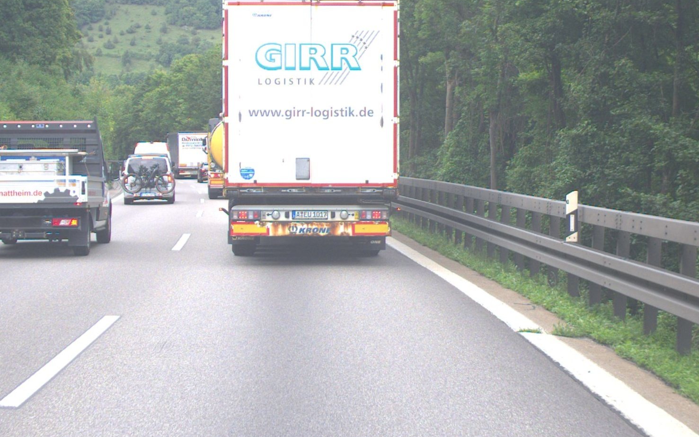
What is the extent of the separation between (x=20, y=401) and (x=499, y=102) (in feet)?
121

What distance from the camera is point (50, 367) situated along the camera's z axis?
11.9 m

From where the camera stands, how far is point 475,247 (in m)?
26.0

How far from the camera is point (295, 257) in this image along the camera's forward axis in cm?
2494

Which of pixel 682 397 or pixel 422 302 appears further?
pixel 422 302

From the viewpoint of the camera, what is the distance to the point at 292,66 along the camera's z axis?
22.6 metres

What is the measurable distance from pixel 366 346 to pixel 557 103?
37.0 meters

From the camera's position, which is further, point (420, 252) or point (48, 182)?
point (420, 252)

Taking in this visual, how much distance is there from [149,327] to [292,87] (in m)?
8.28

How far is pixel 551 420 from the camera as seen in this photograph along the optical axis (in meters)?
9.92

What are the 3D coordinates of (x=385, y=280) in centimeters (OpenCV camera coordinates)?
(45, 79, 2065)

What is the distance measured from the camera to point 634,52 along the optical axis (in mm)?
37505

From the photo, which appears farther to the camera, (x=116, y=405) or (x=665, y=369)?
(x=665, y=369)

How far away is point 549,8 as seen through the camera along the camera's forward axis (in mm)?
42252

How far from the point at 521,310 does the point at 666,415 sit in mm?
6788

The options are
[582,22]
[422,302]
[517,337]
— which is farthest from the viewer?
[582,22]

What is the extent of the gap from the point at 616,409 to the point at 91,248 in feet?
50.9

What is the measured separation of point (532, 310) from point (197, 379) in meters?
6.51

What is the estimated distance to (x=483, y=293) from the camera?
1885cm

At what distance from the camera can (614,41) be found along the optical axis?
3668cm

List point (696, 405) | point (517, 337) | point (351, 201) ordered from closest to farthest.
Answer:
1. point (696, 405)
2. point (517, 337)
3. point (351, 201)

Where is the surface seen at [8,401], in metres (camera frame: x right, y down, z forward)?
(-2.18, 1.16, 10.36)

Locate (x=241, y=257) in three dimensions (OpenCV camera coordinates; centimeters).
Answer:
(-166, 60, 2491)
